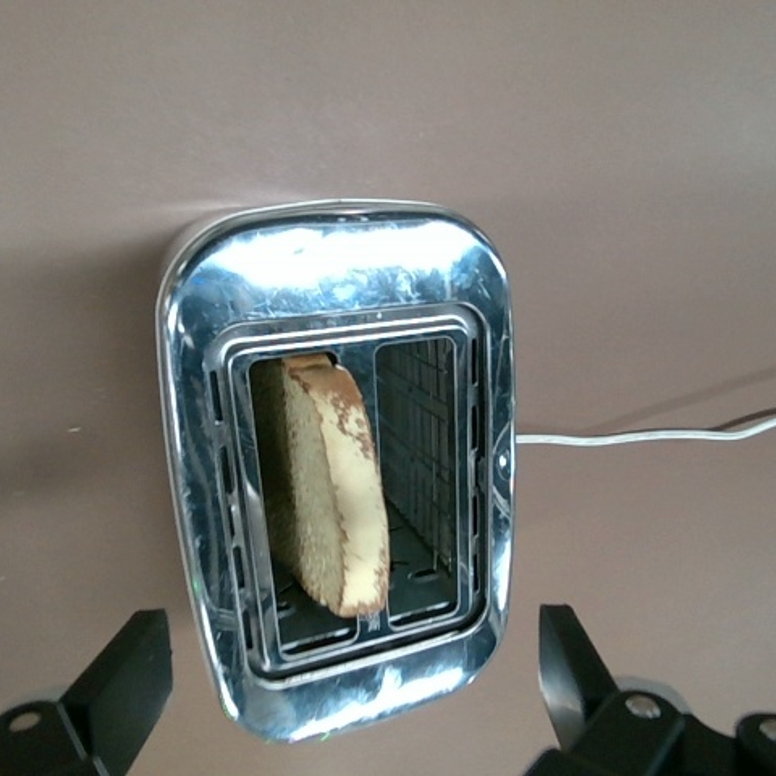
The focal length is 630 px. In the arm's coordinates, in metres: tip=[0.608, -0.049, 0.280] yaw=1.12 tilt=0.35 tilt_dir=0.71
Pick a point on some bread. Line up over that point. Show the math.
Bread: pixel (322, 485)
Spot straight below the gripper: (283, 466)
Error right in the image ≈ 0.009 m
Error up in the image ≈ 0.004 m
Image right, in the arm's axes = (cos(yaw), sin(yaw)) = (cos(1.12), sin(1.12)) = (0.436, 0.900)
Image up, in the arm's axes = (-sin(yaw), cos(yaw)) = (-0.900, 0.436)
Move = error right * image right + error up * image up = 0.009 * (0.436, 0.900) + 0.004 * (-0.900, 0.436) = (0.000, 0.010) m
Goal = tip + move = (0.608, -0.049) + (0.000, 0.010) = (0.608, -0.039) m
Distance to move = sqrt(0.000^2 + 0.010^2) = 0.010 m
Lined up before moving (within 0.02 m)? 0.010 < 0.02, so yes
